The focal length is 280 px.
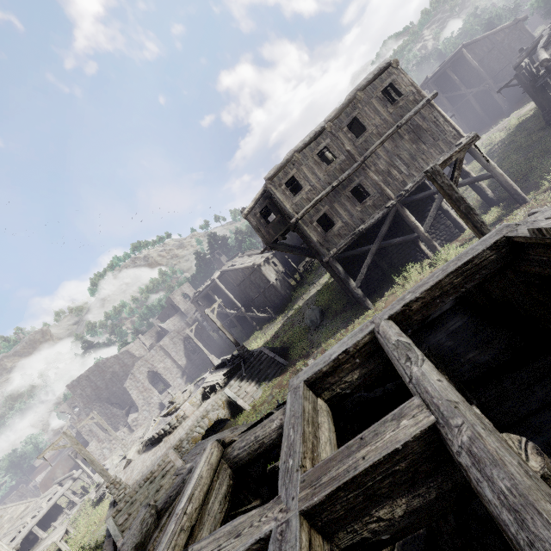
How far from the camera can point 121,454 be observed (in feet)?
110

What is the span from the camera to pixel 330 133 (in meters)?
15.0

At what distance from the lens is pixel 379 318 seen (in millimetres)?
4957

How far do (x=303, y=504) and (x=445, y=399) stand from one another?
69.9 inches

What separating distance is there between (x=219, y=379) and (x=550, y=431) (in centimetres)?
1787

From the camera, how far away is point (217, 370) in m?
20.6

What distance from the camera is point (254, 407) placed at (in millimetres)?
16281

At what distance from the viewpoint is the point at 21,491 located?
4744 centimetres

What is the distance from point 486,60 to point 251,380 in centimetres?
4978

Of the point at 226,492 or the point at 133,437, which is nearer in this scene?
the point at 226,492

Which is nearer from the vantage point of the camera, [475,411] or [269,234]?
[475,411]

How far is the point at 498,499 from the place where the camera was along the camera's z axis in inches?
68.2

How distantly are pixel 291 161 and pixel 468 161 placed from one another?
25265 mm

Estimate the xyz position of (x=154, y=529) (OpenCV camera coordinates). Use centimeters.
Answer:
(-253, 533, 577)

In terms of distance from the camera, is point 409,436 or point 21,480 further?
point 21,480

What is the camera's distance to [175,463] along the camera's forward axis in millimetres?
14938

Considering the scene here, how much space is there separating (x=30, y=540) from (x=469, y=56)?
72.0 m

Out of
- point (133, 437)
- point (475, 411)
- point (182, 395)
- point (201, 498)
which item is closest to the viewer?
point (475, 411)

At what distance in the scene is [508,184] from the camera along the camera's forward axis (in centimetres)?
1420

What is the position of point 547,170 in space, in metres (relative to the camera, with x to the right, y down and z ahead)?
(14.75, -5.71, 14.91)

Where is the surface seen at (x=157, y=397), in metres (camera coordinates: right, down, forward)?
(-16.48, 17.08, 38.62)

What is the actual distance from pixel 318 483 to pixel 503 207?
1892 cm

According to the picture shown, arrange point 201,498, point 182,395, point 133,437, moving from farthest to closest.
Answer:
1. point 133,437
2. point 182,395
3. point 201,498
